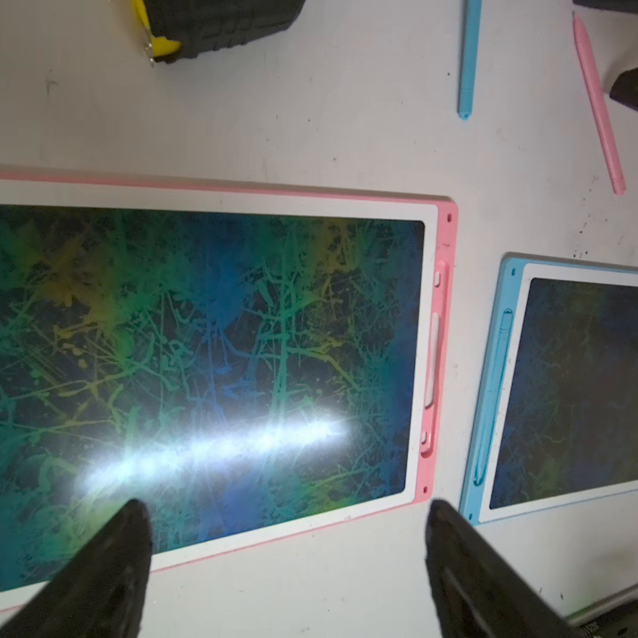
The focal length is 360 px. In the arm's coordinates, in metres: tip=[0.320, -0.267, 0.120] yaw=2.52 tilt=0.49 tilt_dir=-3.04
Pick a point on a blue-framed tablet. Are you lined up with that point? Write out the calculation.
Blue-framed tablet: pixel (597, 386)
Going straight down, the gripper lands at: (216, 388)
Offset right in the image ≈ 0.309 m
Offset up in the image ≈ -0.035 m
Image right, in the arm's axes = (cos(yaw), sin(yaw)) = (cos(2.52), sin(2.52)) = (-0.813, 0.582)
Image up, in the arm's axes = (-sin(yaw), cos(yaw)) = (-0.582, -0.813)
Move = offset right × image right + offset up × image up = 0.309 × (-0.813, 0.582) + (-0.035) × (-0.582, -0.813) = (-0.231, 0.208) m
New position = tip + move = (0.320, -0.267) + (-0.231, 0.208) = (0.089, -0.059) m
Distance to move = √((-0.231)² + 0.208²) = 0.311 m
Lined up (within 0.02 m)? 0.311 ≥ 0.02, so no
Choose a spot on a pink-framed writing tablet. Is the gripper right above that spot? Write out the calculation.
Pink-framed writing tablet: pixel (166, 358)
Going straight down, the gripper lands at: (216, 388)
Offset right in the image ≈ -0.024 m
Offset up in the image ≈ 0.017 m
Image right, in the arm's axes = (cos(yaw), sin(yaw)) = (cos(2.52), sin(2.52)) = (-0.813, 0.582)
Image up, in the arm's axes = (-sin(yaw), cos(yaw)) = (-0.582, -0.813)
Move = offset right × image right + offset up × image up = -0.024 × (-0.813, 0.582) + 0.017 × (-0.582, -0.813) = (0.010, -0.028) m
New position = tip + move = (0.320, -0.267) + (0.010, -0.028) = (0.330, -0.295) m
Distance to move = √(0.010² + (-0.028)²) = 0.030 m
Lined up (within 0.02 m)? 0.030 ≥ 0.02, so no
